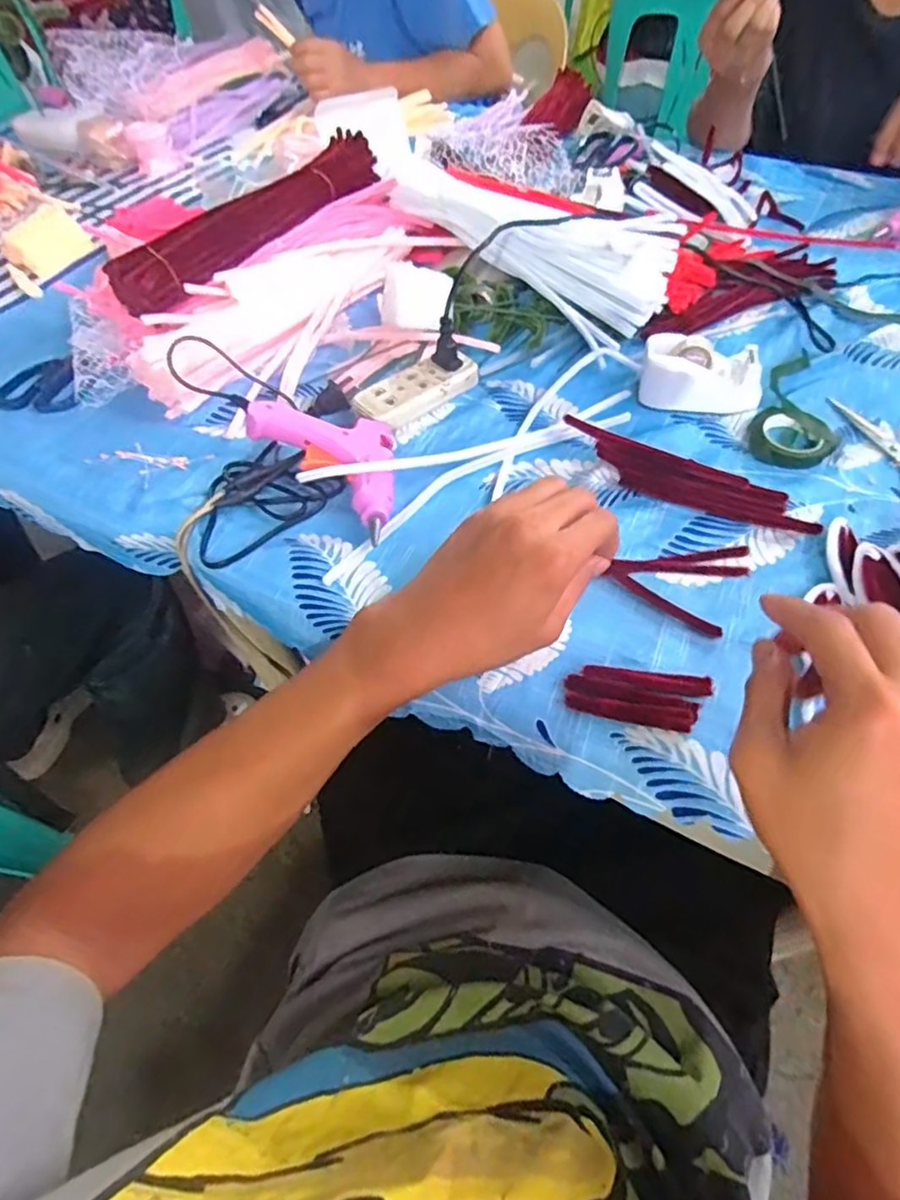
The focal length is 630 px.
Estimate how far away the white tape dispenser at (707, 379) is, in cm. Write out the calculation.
Endpoints: (641, 368), (761, 380)
Physical span ~ 10.4 cm
Span in the image = sqrt((761 - 641)**2 + (380 - 368)**2) = 121 px
Depth = focal length * physical span / span in the image = 630 * 10.4 / 121 = 54.1 cm
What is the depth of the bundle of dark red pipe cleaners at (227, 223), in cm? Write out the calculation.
Endpoints: (117, 300), (375, 159)
Physical span ~ 28.3 cm
Span in the image = sqrt((375 - 117)**2 + (300 - 159)**2) = 294 px
Depth = focal length * physical span / span in the image = 630 * 28.3 / 294 = 60.6 cm
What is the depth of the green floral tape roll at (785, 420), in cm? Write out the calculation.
Endpoints: (773, 367), (812, 467)
Physical span ~ 9.2 cm
Span in the image = sqrt((812 - 773)**2 + (467 - 367)**2) = 107 px
Depth = focal length * physical span / span in the image = 630 * 9.2 / 107 = 54.2 cm
